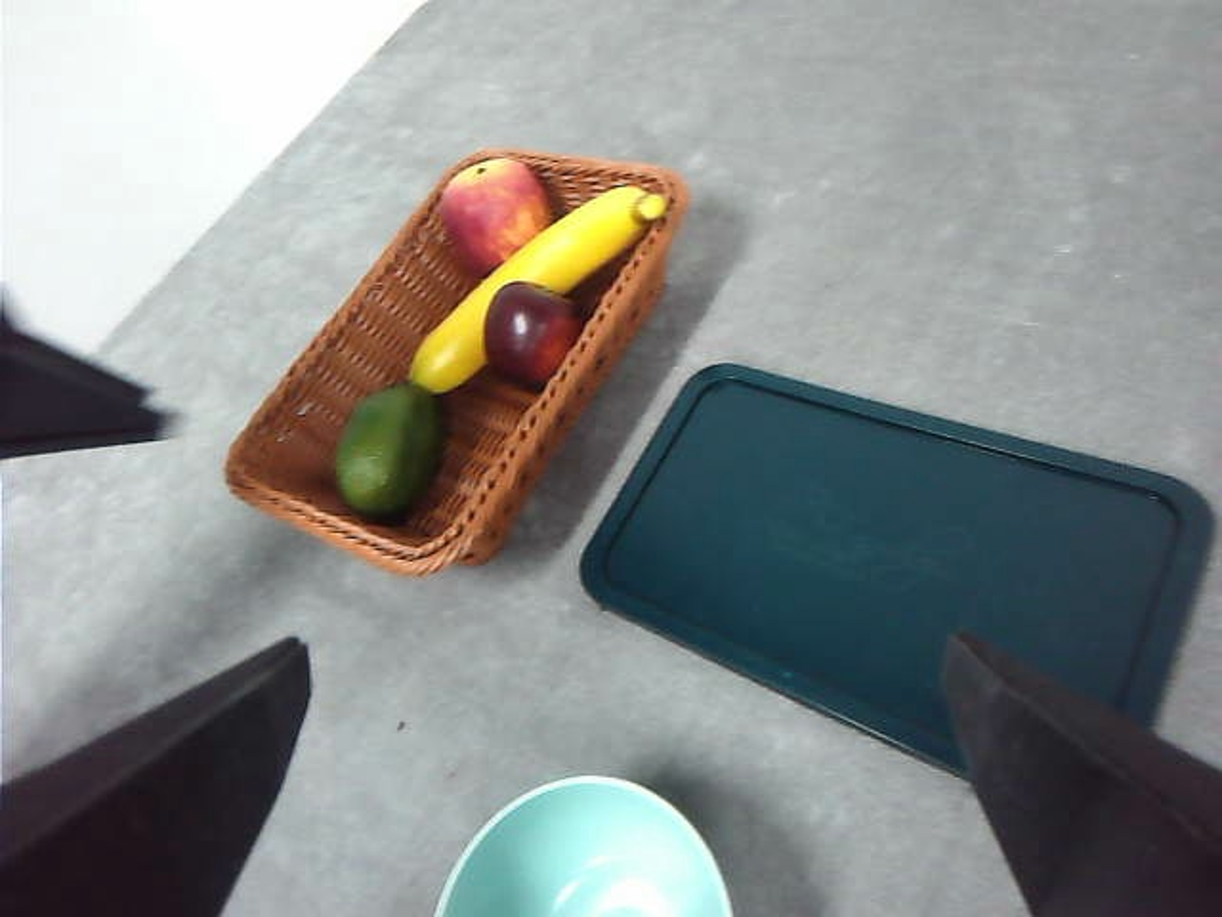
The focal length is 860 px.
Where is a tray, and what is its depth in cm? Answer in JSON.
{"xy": [900, 556], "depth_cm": 41.3}
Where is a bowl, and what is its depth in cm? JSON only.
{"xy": [583, 853], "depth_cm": 37.7}
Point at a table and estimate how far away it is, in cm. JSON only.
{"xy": [915, 228], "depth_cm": 52.4}
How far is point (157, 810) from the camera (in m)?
0.090
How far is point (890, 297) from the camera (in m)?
0.502
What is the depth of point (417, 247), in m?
0.582
